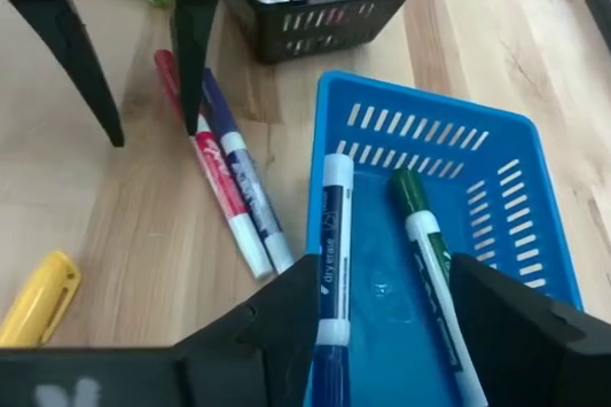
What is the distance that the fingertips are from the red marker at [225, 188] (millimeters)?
104 millimeters.
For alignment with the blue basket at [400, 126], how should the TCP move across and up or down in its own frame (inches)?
Right: 0.6 inches / up: 1.0 inches.
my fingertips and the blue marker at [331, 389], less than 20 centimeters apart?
Yes.
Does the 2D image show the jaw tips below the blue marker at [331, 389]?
No.
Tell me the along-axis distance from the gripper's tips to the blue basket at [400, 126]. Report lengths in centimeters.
9.3 centimeters.
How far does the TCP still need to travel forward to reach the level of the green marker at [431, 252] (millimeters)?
69 millimeters.
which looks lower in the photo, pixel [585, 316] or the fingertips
Pixel [585, 316].
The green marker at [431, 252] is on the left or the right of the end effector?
Right.
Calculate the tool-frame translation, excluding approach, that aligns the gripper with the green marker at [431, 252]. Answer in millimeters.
Right: 29 millimeters / down: 32 millimeters.
